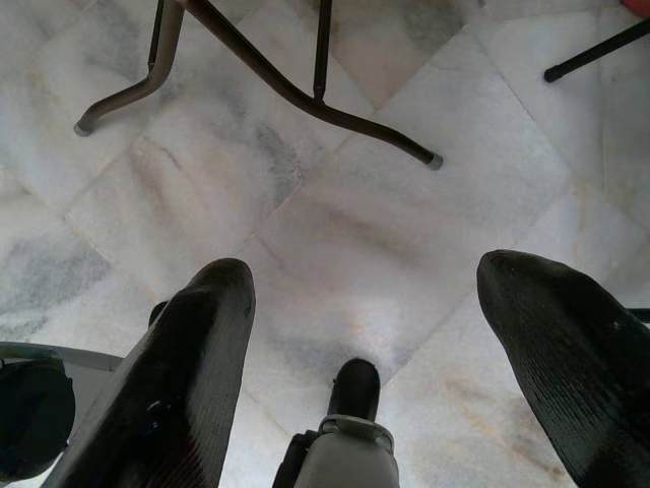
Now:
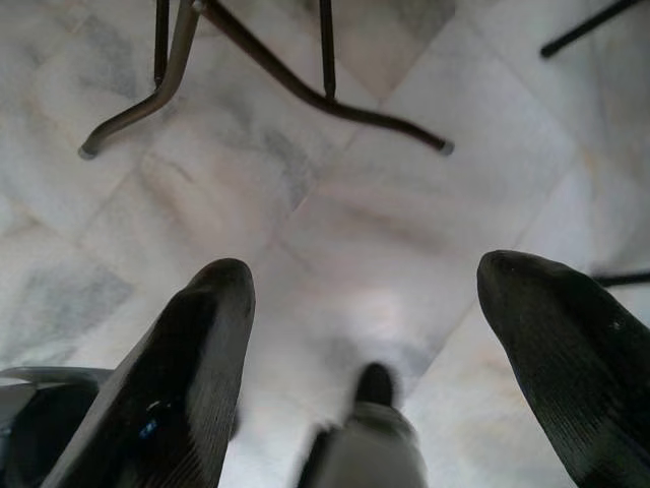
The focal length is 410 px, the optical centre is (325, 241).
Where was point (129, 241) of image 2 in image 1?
[112, 220]
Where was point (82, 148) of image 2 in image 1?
[78, 125]
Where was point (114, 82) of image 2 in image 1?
[118, 63]
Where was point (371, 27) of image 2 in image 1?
[376, 34]
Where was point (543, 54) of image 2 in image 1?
[547, 78]
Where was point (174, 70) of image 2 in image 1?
[164, 59]
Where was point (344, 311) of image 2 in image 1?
[314, 313]
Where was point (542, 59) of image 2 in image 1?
[545, 83]
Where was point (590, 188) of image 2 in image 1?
[577, 218]
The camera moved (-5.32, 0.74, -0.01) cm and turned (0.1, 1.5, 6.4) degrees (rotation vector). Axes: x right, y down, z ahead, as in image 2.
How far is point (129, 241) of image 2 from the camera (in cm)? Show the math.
In image 1: (112, 220)
Lens distortion: small
Corrected for the turn = (112, 220) rotated by (-0.1, -1.5, -6.4) degrees = (97, 245)
Disparity in x = 97 - 129 = -32 px
Pixels from centre = 97 - 325 = -228 px
Depth = (focal length * move right - pixels from centre * move ahead) / disparity = (410 * (-5.32) - (-228) * (-0.01)) / (-32) = (-2181.2 - 2.28) / (-32) = -2183.48 / (-32) = 68.2 cm
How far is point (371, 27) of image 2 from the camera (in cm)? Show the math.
In image 1: (376, 34)
Lens distortion: small
Corrected for the turn = (376, 34) rotated by (-0.1, -1.5, -6.4) degrees = (342, 32)
Disparity in x = 342 - 371 = -29 px
Pixels from centre = 342 - 325 = 17 px
Depth = (focal length * move right - pixels from centre * move ahead) / disparity = (410 * (-5.32) - 17 * (-0.01)) / (-29) = (-2181.2 - (-0.17)) / (-29) = -2181.03 / (-29) = 75.2 cm
